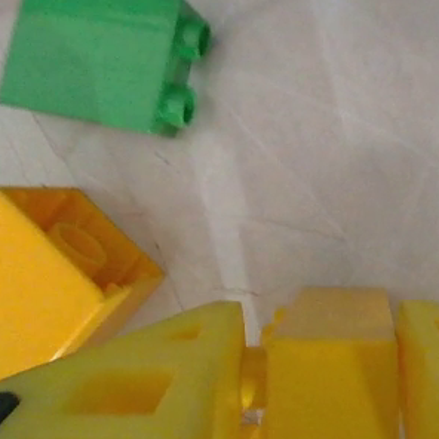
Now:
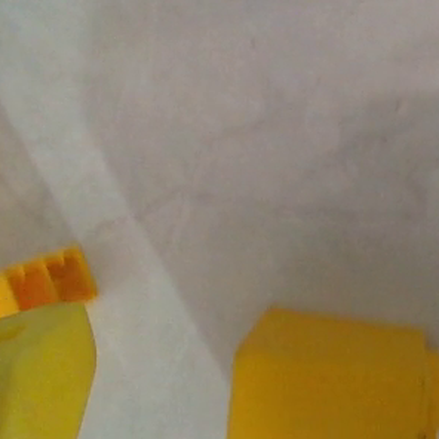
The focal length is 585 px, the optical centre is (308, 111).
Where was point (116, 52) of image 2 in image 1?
[362, 216]
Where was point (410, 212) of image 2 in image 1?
out of view
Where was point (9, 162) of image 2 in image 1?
[200, 300]
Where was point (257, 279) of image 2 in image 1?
out of view
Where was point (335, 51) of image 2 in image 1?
out of view
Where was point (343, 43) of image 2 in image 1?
out of view
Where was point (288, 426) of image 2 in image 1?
out of view
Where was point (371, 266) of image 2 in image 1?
out of view
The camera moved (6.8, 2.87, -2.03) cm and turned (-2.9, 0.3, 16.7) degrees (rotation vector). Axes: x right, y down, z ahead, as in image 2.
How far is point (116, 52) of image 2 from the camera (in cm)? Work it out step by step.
Same point in image 1: (362, 216)
Lens distortion: small
Corrected for the turn = (362, 216) rotated by (2.9, -0.3, -16.7) degrees = (382, 167)
Parallax in x = 382 − 116 = 266 px
Pixels from centre = 382 − 308 = 74 px
Depth = (focal length × move right − pixels from centre × move ahead) / parallax = (585 × 6.8 − 74 × (-2.03)) / 266 = (3978 − (-150.22)) / 266 = 4128.22 / 266 = 15.5 cm
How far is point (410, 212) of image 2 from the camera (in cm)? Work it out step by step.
Same point in image 1: out of view, so can't triangulate
Estimated depth ≈ 14.2 cm
